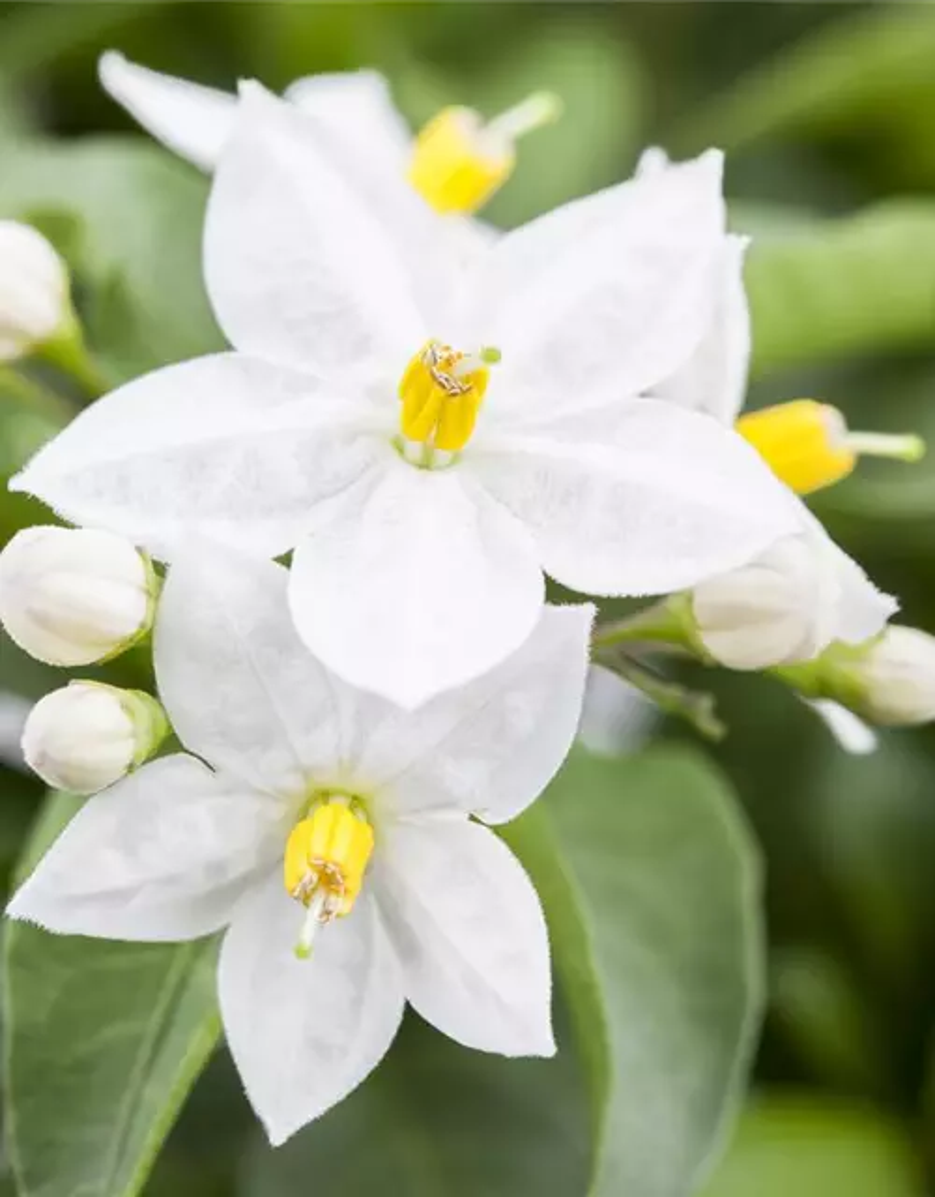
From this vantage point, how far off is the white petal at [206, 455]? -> 9.7 cm
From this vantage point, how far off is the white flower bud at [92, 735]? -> 9.4 cm
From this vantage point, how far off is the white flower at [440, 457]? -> 10.3 cm
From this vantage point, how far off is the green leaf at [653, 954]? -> 12.2 cm
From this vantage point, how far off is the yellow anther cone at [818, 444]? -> 10.8 cm
